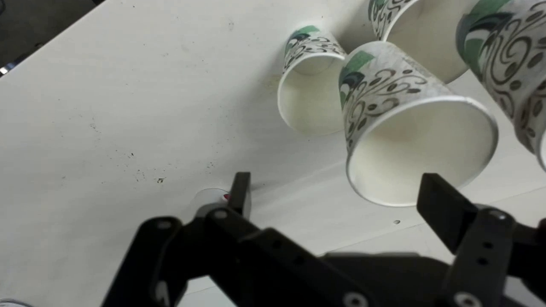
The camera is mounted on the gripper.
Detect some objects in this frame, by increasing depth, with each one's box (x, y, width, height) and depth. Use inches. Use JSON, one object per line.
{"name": "patterned paper cup", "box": [457, 0, 89, 171], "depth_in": 7.5}
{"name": "patterned paper cup", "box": [339, 41, 159, 165], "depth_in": 9.3}
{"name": "patterned paper cup", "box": [368, 0, 108, 83], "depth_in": 14.1}
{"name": "patterned paper cup", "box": [278, 26, 68, 109], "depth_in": 14.4}

